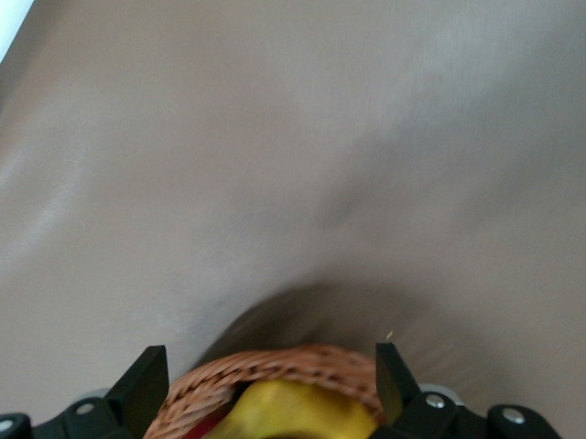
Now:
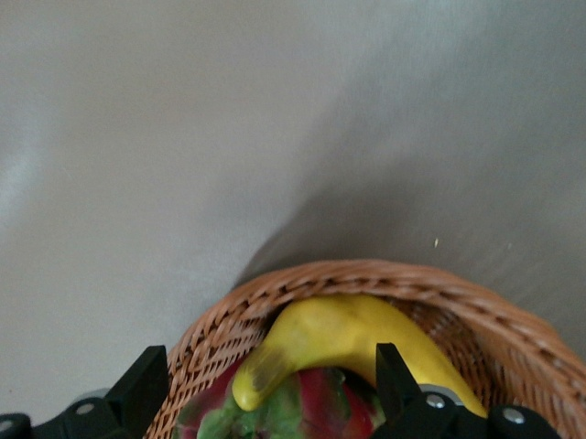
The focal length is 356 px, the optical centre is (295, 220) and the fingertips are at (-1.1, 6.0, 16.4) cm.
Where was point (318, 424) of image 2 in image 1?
out of view
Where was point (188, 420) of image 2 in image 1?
out of view
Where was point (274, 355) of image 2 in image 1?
[237, 428]
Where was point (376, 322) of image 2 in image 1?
[323, 410]
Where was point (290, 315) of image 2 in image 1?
[256, 391]
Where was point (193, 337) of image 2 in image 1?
[173, 392]
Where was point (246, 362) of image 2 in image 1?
[213, 432]
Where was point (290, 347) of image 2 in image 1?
[250, 422]
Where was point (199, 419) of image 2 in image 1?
out of view
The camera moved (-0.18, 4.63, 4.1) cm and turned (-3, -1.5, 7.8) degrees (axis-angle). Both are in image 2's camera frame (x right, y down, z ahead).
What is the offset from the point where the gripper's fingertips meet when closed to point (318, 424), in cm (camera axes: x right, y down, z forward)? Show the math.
Match in image 1: out of view, so can't triangulate
Depth by eye ≈ 15.9 cm
Right of the camera = (x − centre x) × depth / focal length = (318 − 295) × 15.9 / 356 = 1.0 cm
Down from the camera = (y − centre y) × depth / focal length = (424 − 220) × 15.9 / 356 = 9.1 cm
From the fingertips = (right, down, depth) − fingertips = (1.0, 9.1, 15.9) − (-1.1, 6.0, 16.4) = (2.1, 3.1, -0.5) cm
Between the fingers? no
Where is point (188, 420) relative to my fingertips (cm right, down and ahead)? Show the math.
Match in image 1: out of view, so can't triangulate
Depth by eye ≈ 16.9 cm
Right of the camera = (x − centre x) × depth / focal length = (188 − 295) × 16.9 / 356 = -5.1 cm
Down from the camera = (y − centre y) × depth / focal length = (420 − 220) × 16.9 / 356 = 9.5 cm
From the fingertips = (right, down, depth) − fingertips = (-5.1, 9.5, 16.9) − (-1.1, 6.0, 16.4) = (-4.0, 3.5, 0.5) cm
Between the fingers? no
